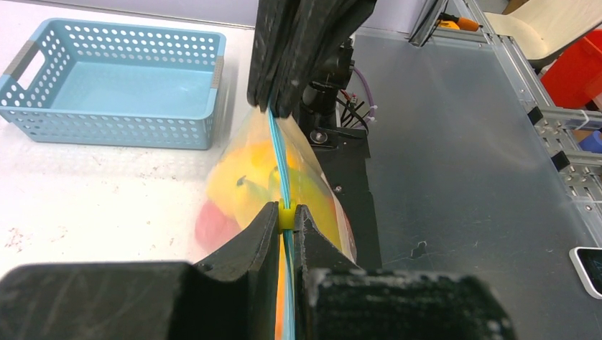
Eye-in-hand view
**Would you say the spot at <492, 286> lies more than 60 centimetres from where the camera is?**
no

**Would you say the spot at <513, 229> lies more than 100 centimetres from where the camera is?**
no

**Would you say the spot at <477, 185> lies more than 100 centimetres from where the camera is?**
no

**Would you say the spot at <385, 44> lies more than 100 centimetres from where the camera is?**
no

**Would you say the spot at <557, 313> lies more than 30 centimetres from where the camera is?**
yes

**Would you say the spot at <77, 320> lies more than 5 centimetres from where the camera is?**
no

